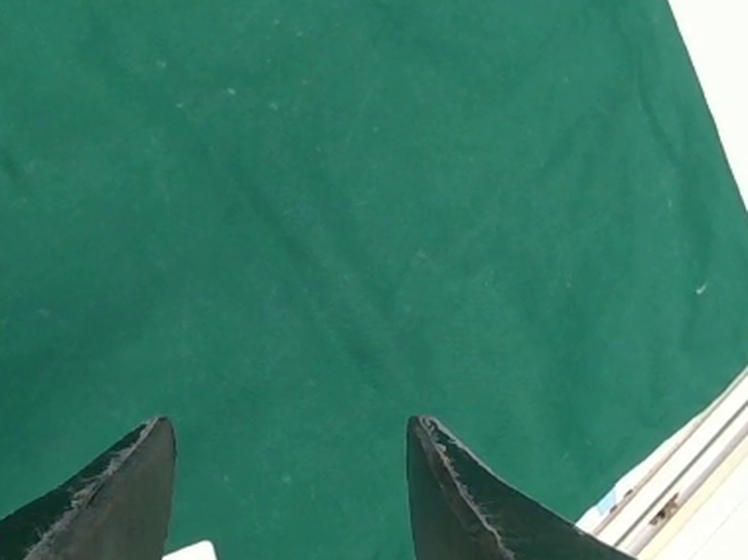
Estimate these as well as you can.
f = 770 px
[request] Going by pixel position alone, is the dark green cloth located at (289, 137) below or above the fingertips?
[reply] above
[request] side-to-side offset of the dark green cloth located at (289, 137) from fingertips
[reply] left: 0.6 centimeters
